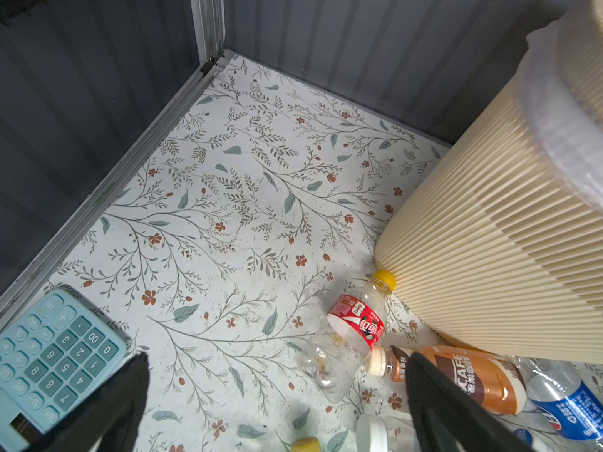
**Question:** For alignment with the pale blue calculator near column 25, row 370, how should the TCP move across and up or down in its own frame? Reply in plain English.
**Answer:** Move 25.8 centimetres to the left and 16.2 centimetres down.

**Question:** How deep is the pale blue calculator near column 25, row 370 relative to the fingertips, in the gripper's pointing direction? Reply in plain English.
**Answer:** 11.7 centimetres from the fingertips.

